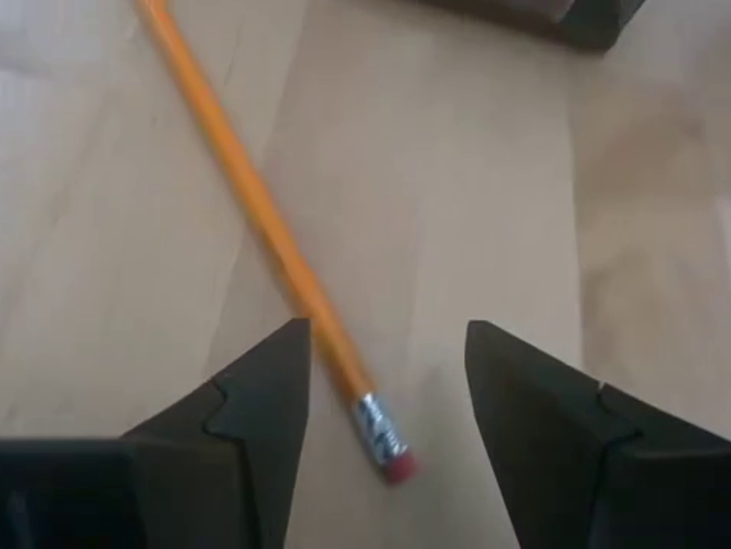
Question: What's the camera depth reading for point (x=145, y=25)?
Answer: Approximately 15.5 cm.

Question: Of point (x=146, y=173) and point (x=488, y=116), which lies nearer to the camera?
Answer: Point (x=146, y=173).

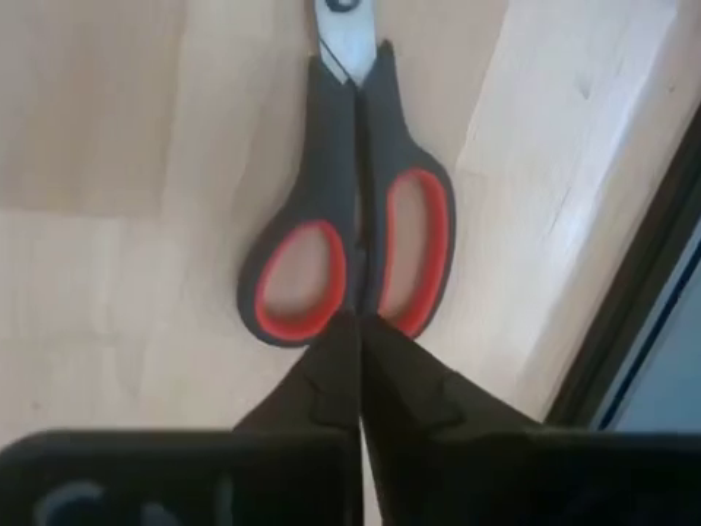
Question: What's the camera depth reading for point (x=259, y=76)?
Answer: Approximately 12.8 cm.

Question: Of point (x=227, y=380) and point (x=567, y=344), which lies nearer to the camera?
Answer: Point (x=227, y=380).

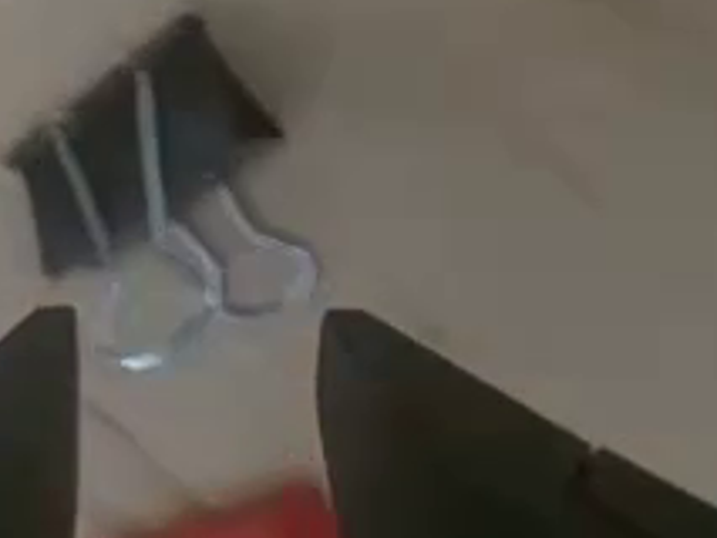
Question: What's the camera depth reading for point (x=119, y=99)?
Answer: Approximately 14.0 cm.

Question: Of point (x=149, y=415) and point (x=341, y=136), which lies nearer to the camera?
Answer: Point (x=341, y=136).

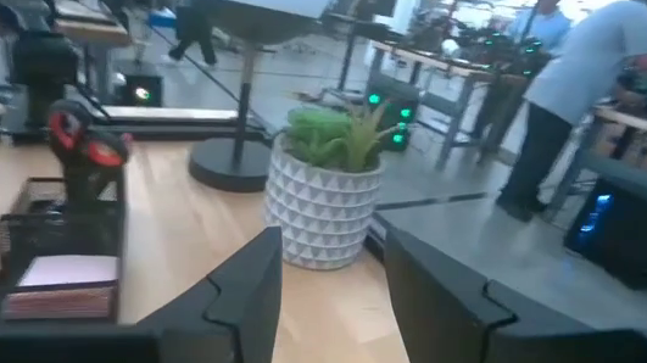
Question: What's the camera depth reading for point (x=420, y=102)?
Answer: Approximately 365.9 cm.

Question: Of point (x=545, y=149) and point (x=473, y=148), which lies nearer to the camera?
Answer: Point (x=545, y=149).

